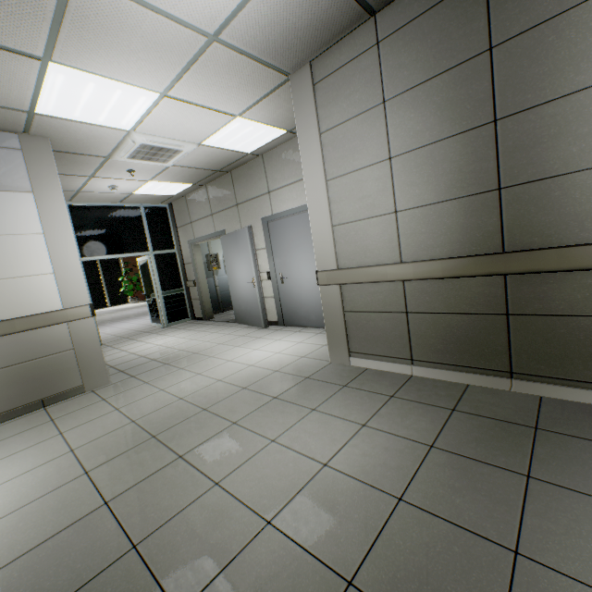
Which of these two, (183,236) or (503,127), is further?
(183,236)

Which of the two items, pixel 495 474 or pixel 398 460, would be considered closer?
pixel 495 474

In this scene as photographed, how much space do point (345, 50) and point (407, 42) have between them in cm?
62

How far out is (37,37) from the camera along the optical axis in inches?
89.0

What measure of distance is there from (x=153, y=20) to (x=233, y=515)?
3.47m

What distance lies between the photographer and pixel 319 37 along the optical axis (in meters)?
2.72

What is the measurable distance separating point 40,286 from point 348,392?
3.89 m

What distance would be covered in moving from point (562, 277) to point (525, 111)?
1.19 meters

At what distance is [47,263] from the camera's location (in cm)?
371

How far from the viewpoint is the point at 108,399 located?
142 inches

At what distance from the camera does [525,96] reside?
2.04 metres

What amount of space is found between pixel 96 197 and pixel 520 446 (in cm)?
806

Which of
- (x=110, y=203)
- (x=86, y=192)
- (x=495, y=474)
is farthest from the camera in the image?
(x=110, y=203)

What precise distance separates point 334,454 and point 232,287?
517 centimetres

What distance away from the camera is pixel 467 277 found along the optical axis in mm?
2504

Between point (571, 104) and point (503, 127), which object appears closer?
point (571, 104)

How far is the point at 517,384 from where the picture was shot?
240 cm

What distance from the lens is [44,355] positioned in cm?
367

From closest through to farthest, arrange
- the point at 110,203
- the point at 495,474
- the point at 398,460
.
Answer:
the point at 495,474
the point at 398,460
the point at 110,203

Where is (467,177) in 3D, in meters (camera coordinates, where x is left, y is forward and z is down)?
(-1.37, 2.36, -0.95)

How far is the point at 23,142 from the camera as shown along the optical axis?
3.55 meters

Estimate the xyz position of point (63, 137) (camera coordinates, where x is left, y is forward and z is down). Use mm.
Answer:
(2967, 3775, -2023)

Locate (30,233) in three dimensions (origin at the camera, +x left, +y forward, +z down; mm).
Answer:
(3232, 3598, -759)
